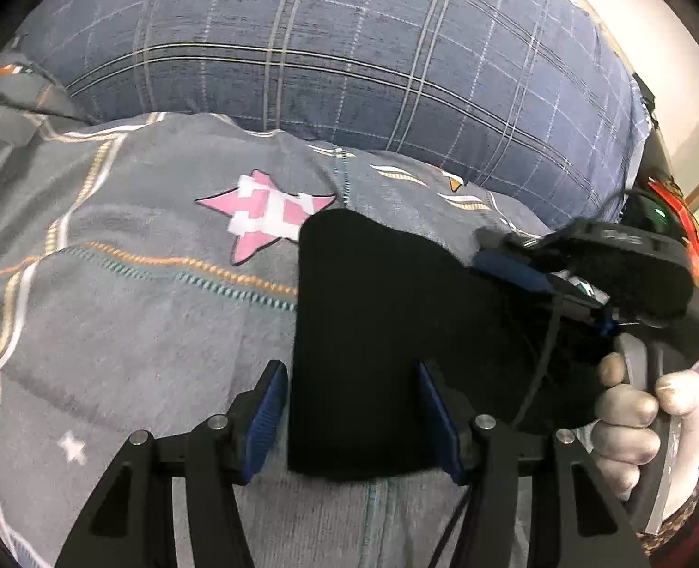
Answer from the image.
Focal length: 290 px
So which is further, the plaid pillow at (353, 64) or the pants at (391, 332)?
plaid pillow
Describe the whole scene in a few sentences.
A folded piece of black cloth lies on a grey bedspread printed with stars and stitch-like lines in white, orange and teal. Behind it is a blue-grey plaid pillow or cushion. Two dark gripper fingers with blue inner pads reach in from the bottom, and on the right a hand in a pale glove holds another dark device.
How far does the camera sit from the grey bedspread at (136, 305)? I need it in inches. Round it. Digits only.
4
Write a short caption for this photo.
A black folded garment lies on a grey bedspread decorated with stars and stitched lines, in front of a gripper.
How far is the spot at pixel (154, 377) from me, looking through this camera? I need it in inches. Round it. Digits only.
4
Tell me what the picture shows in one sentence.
The picture shows a dark gripper reaching toward folded black fabric on a patterned grey bed cover, with a plaid cushion behind it and a gloved hand holding a device on the right.
